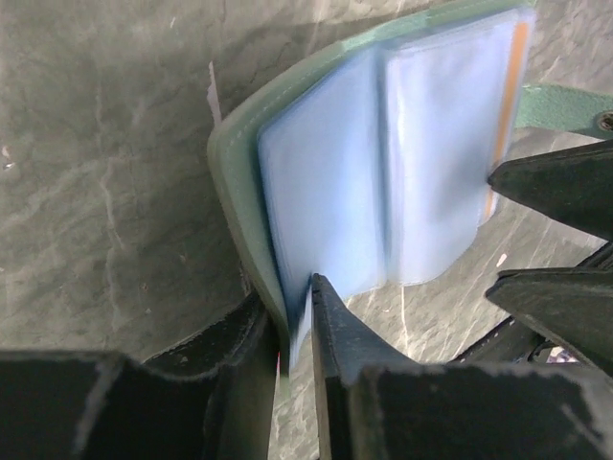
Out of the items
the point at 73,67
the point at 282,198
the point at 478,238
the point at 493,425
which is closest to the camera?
the point at 493,425

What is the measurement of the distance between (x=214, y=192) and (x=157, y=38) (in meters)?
0.043

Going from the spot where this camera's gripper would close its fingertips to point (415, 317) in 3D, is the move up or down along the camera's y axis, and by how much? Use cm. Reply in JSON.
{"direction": "down", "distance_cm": 3.0}

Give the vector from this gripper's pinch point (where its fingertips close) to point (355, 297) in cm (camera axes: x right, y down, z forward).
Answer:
(2.6, 1.2, 3.8)

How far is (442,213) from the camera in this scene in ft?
0.555

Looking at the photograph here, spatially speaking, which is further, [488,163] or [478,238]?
[478,238]

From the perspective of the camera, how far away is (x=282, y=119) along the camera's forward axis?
108 millimetres

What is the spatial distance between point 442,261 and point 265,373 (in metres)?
0.117

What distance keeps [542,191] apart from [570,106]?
0.035m

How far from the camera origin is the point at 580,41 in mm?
202

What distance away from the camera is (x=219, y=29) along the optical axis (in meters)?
0.103

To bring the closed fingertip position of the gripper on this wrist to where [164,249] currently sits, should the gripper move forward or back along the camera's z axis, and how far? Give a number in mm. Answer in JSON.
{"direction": "back", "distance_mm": 29}

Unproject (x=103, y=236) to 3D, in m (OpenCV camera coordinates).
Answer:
(-0.053, 0.002, 0.109)

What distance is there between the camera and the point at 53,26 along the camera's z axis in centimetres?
8.4

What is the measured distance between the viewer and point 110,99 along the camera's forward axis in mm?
96

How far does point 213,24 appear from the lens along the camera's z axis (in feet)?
0.332

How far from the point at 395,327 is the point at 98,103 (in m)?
0.177

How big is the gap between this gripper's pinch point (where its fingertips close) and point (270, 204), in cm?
4.4

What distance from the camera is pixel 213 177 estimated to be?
0.119 metres

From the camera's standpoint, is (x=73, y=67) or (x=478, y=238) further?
(x=478, y=238)

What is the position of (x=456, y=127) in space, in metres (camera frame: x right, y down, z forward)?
(0.055, -0.037, 0.149)

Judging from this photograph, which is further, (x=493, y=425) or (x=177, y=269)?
(x=177, y=269)

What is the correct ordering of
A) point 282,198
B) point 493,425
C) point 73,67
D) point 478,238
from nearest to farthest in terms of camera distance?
point 493,425 → point 73,67 → point 282,198 → point 478,238

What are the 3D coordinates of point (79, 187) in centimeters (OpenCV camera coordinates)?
(-5.5, -1.0, 10.0)

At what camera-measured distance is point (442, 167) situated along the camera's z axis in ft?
0.512

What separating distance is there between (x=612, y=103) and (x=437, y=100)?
0.080 meters

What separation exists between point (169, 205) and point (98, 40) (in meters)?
0.043
